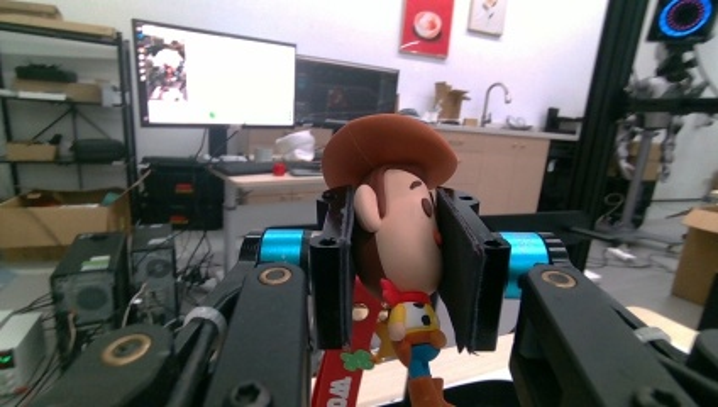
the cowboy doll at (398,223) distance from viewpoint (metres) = 0.10
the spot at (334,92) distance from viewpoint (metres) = 1.76
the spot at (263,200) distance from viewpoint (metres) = 1.78
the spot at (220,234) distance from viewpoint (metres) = 2.55
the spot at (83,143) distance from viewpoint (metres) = 2.28
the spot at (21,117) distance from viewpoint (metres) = 2.34
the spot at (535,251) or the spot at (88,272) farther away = spot at (88,272)
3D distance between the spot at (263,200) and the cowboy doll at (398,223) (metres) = 1.75
